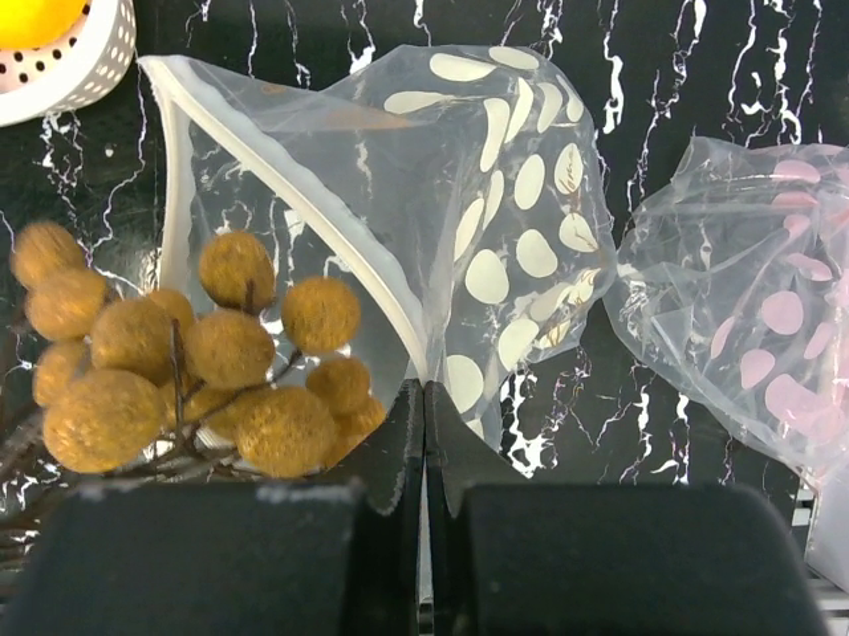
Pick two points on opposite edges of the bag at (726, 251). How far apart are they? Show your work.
Physical size ≈ 20.4 cm
Opposite edges: (726, 143), (726, 428)
Apparent size = 428 − 143 = 285 px
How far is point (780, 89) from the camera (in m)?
0.38
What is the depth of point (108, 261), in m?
0.34
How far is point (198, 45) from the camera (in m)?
0.32
